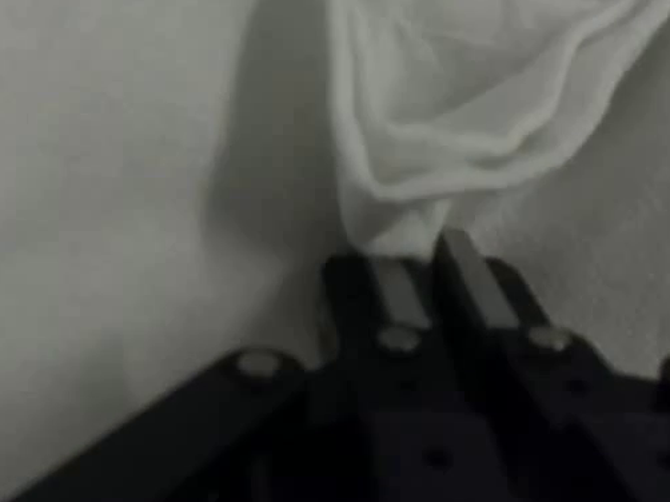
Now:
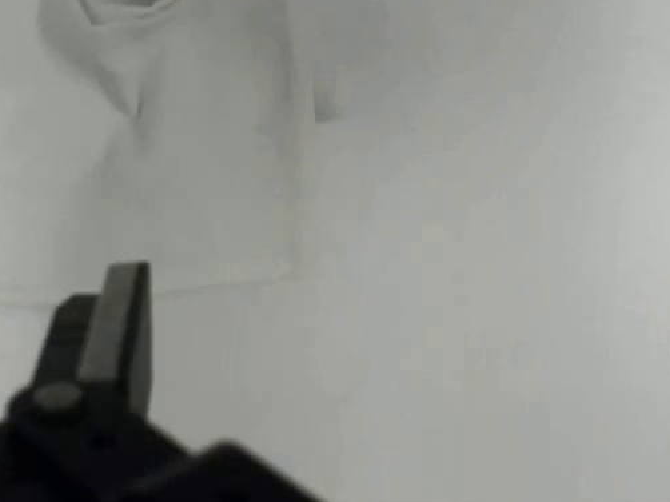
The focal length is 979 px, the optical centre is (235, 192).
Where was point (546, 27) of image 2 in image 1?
out of view
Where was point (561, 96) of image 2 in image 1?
out of view
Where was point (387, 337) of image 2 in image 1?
out of view
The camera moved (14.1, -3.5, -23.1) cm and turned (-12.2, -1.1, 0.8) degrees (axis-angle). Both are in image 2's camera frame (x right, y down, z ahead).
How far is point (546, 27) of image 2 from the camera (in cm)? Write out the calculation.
Same point in image 1: out of view, so can't triangulate
Estimated depth ≈ 40.5 cm
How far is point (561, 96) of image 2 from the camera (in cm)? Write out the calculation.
Same point in image 1: out of view, so can't triangulate
Estimated depth ≈ 41.5 cm
